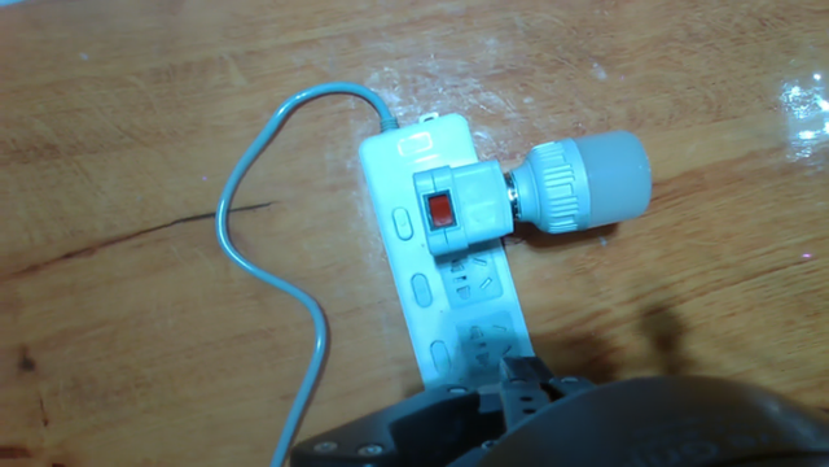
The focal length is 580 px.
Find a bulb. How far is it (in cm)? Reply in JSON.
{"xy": [579, 182], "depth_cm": 29.2}
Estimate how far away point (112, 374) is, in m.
0.394
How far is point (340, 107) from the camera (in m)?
0.392
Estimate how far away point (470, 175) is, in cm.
29.6
